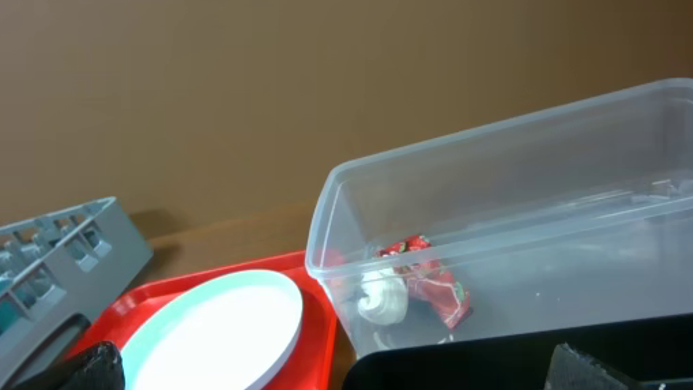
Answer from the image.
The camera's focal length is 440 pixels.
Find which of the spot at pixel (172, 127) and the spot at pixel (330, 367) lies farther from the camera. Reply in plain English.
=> The spot at pixel (172, 127), I'd say.
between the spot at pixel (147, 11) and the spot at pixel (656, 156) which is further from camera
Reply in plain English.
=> Probably the spot at pixel (147, 11).
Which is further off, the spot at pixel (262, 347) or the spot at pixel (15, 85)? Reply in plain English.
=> That's the spot at pixel (15, 85).
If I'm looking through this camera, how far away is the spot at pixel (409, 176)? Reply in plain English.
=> The camera is 42.6 cm from the spot at pixel (409, 176).
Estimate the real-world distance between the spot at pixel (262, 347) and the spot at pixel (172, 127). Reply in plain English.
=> My estimate is 36.7 cm.
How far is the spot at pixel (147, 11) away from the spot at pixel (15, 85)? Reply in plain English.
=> Looks like 23.9 cm.
